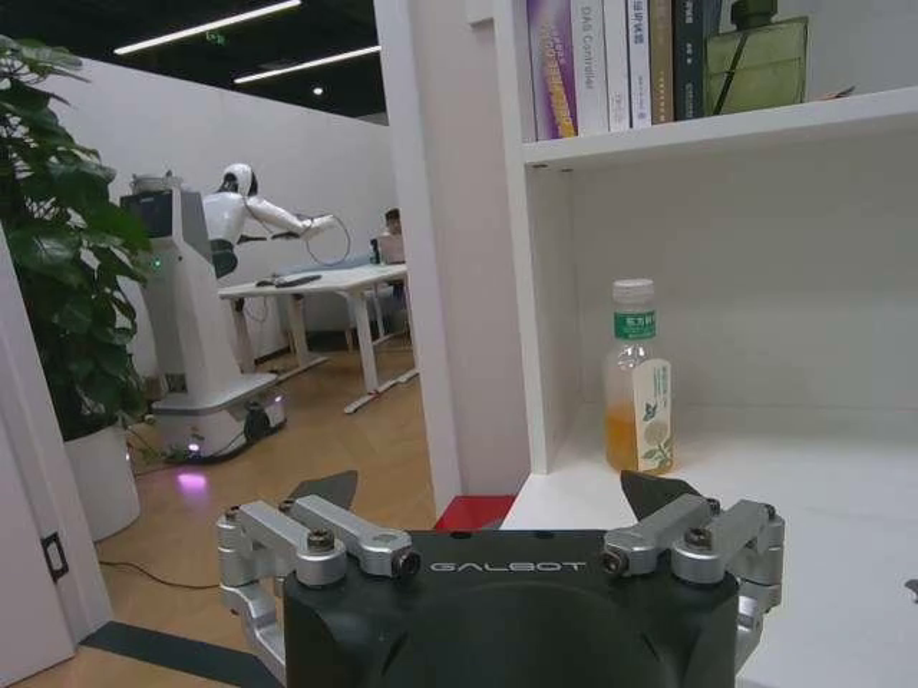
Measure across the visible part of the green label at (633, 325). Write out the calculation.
Real span: about 3.9 cm
Edge pixels: (614, 326), (654, 324)
Apparent span = sqrt((654 - 614)^2 + (326 - 324)^2) = 40 px
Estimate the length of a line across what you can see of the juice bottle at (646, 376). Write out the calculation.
Real span: about 6.5 cm
Edge pixels: (604, 377), (670, 376)
Apparent span = sqrt((670 - 604)^2 + (377 - 376)^2) = 66 px
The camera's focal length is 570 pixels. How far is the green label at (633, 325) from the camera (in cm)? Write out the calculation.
Depth = focal length * real span / apparent span = 570 * 3.9 / 40 = 55.6 cm
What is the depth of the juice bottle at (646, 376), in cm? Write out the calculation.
Depth = focal length * real span / apparent span = 570 * 6.5 / 66 = 56.1 cm
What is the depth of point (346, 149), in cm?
537.2
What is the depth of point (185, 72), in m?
5.688
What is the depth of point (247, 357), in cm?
383.7
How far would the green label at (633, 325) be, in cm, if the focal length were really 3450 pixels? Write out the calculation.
Depth = focal length * real span / apparent span = 3450 * 3.9 / 40 = 336.4 cm
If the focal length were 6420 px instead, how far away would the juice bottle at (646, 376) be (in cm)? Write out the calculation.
Depth = focal length * real span / apparent span = 6420 * 6.5 / 66 = 632.3 cm
